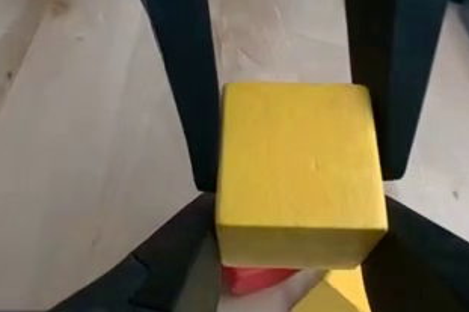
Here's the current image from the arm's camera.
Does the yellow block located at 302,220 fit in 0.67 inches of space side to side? Nope
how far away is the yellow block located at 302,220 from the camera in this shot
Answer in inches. 3.3 inches
